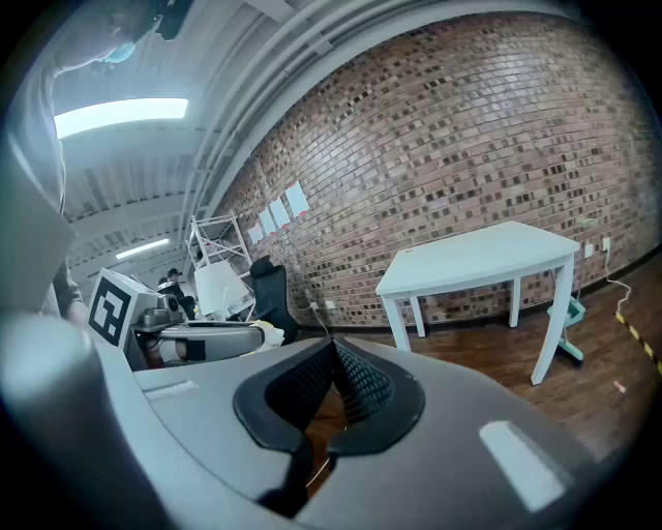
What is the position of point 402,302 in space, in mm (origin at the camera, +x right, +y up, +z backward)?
(580, -330, -1201)

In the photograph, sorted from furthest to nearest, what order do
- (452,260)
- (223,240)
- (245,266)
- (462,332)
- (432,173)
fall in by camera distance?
(223,240)
(245,266)
(462,332)
(432,173)
(452,260)

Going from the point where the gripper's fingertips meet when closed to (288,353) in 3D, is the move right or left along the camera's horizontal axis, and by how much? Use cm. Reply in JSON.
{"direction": "left", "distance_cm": 1.7}

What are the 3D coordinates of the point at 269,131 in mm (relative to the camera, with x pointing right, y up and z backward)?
(-692, 1439, -1359)

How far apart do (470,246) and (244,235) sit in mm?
2502

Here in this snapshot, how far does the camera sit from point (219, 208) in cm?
239.5

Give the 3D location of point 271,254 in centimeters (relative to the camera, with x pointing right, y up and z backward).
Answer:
(-76.4, 10.7, -189.1)

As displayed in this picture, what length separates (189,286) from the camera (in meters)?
3.18

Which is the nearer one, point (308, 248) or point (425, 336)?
point (425, 336)

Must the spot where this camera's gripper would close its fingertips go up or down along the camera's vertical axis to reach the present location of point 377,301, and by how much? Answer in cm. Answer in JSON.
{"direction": "down", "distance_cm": 29.0}

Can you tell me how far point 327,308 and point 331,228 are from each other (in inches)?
34.19

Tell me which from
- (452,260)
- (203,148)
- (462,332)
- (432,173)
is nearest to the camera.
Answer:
(452,260)

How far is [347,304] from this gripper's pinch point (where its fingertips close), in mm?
1449

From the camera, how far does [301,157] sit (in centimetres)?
126.8

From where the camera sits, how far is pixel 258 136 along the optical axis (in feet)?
4.77

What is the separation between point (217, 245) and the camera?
1857 millimetres

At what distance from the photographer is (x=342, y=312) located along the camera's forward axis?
1.56m

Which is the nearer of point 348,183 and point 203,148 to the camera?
point 348,183

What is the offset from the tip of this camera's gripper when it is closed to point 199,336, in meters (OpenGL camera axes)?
(-0.116, -0.015, -0.004)

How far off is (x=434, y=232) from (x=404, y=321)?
782 mm

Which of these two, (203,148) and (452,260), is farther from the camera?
(203,148)

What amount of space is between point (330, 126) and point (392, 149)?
0.56 m

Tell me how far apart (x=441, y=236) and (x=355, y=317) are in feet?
3.44

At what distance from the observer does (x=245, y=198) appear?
6.142ft

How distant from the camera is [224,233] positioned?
2491 millimetres

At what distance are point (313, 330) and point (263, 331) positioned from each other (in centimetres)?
192.2

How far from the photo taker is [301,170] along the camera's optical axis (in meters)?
1.31
